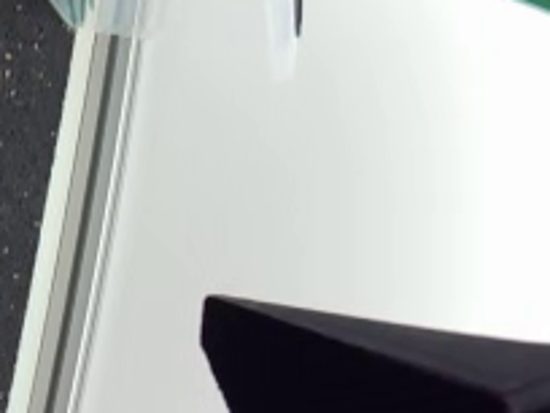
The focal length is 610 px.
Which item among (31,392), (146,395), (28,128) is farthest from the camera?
(146,395)

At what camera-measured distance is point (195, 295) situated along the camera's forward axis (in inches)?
22.38

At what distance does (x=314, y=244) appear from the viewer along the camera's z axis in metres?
0.574

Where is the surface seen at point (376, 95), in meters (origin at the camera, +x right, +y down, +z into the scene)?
(0.103, -0.102, 0.590)

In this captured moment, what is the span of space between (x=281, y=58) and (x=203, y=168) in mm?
197

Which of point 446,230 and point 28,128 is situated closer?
point 28,128

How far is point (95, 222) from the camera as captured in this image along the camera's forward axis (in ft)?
1.749

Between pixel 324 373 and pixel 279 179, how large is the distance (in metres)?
0.510

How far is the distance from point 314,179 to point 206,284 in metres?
0.139

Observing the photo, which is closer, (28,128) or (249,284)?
(28,128)

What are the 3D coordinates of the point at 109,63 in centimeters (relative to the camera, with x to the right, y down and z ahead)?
(-15.3, -13.5, 55.3)

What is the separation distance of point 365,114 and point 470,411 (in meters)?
0.551

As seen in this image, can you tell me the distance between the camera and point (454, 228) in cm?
57.4

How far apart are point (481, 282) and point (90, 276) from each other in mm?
369

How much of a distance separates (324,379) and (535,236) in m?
0.561

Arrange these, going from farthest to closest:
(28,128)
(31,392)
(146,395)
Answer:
(146,395), (31,392), (28,128)

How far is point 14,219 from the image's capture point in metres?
0.396

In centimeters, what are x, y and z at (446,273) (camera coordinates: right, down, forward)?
(16.7, 6.3, 56.8)

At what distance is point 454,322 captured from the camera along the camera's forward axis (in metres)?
0.563

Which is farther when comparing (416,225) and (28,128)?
(416,225)

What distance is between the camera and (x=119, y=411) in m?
0.555

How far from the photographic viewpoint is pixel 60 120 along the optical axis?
1.497ft

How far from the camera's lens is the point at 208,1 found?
359 millimetres
